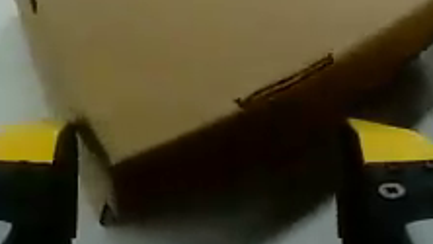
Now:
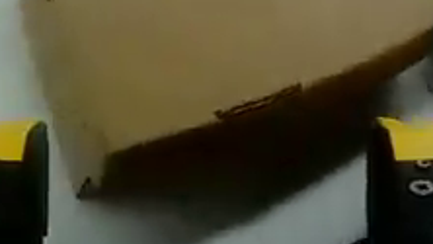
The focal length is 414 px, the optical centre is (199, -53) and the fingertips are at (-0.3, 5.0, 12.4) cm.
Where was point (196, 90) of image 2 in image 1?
[198, 92]
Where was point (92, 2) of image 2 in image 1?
[81, 16]
